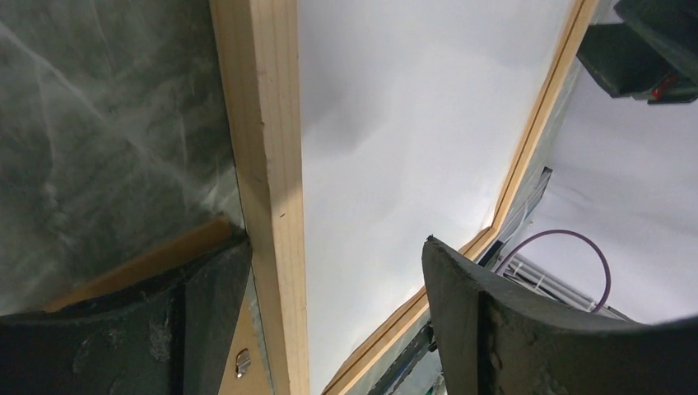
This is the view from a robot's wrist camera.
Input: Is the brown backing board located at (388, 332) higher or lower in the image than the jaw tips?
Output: lower
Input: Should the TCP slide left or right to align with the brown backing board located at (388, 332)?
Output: right
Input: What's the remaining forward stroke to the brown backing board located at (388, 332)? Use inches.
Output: about 1.5 in
